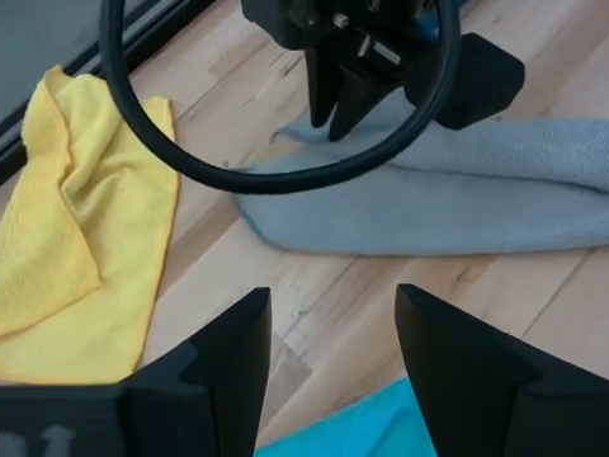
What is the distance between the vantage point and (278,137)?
376mm

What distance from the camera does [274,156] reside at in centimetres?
36.8

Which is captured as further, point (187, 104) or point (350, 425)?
point (187, 104)

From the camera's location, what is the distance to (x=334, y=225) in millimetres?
324

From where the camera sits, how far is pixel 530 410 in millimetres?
55

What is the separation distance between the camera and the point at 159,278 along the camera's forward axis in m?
0.335

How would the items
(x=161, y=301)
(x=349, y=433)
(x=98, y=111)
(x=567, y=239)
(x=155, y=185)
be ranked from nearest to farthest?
(x=349, y=433)
(x=567, y=239)
(x=161, y=301)
(x=155, y=185)
(x=98, y=111)

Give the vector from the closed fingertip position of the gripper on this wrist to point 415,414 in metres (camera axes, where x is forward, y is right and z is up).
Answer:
(0.146, 0.062, -0.096)

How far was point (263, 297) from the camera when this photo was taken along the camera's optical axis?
9.8 centimetres

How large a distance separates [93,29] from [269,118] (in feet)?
6.279

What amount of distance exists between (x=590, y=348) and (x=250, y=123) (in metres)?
0.318

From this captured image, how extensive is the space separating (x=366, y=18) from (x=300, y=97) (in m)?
0.186

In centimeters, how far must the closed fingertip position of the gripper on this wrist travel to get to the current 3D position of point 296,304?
20.5

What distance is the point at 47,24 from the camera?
1931mm

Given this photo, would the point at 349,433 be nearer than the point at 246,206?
Yes

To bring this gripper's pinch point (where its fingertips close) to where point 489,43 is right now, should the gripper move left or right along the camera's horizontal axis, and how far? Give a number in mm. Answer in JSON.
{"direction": "right", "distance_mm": 87}

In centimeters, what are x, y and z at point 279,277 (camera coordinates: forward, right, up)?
(32.1, -2.0, -3.8)

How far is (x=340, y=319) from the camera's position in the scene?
0.301 metres

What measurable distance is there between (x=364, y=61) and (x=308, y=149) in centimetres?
13.9

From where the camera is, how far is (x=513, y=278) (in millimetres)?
293

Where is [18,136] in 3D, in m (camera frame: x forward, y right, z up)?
(0.405, -0.290, 0.093)

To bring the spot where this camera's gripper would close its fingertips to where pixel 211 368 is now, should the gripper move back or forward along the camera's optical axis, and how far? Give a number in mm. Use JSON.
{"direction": "back", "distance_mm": 47}

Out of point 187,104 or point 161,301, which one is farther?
point 187,104

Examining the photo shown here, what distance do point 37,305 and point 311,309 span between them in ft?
0.750

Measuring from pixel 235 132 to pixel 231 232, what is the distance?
0.340 ft

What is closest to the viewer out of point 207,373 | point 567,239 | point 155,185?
point 207,373

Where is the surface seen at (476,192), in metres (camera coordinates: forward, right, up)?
(0.322, 0.133, 0.028)
